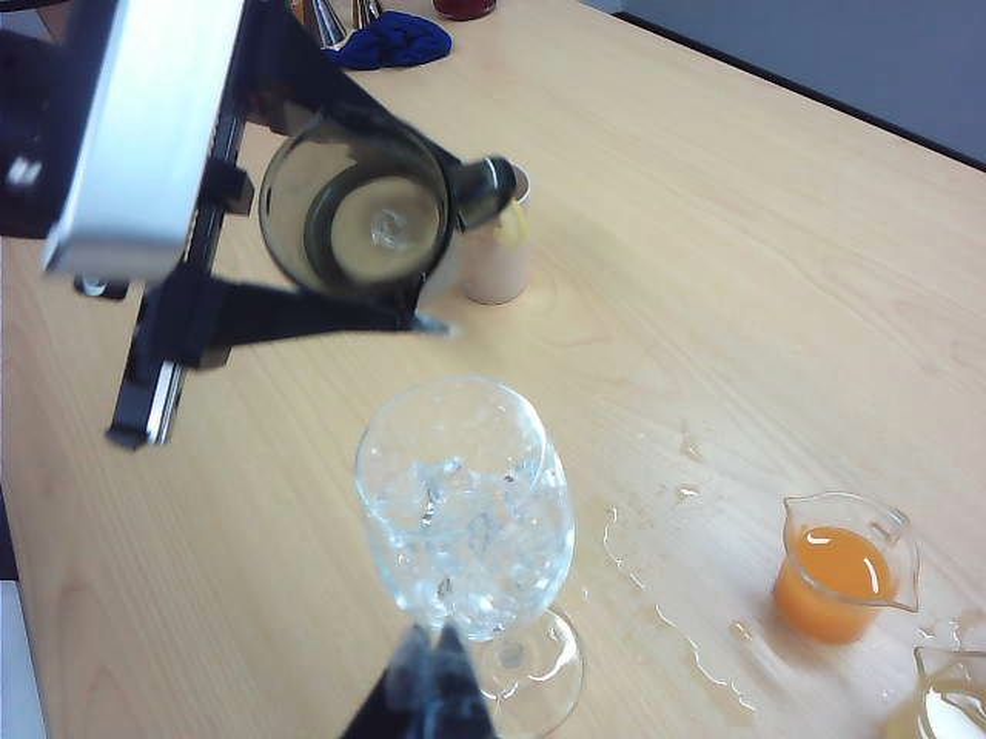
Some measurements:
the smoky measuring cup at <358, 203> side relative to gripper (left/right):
left
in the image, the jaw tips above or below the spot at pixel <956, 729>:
above
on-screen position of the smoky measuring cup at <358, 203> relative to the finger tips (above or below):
above
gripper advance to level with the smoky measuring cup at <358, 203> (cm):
15.6
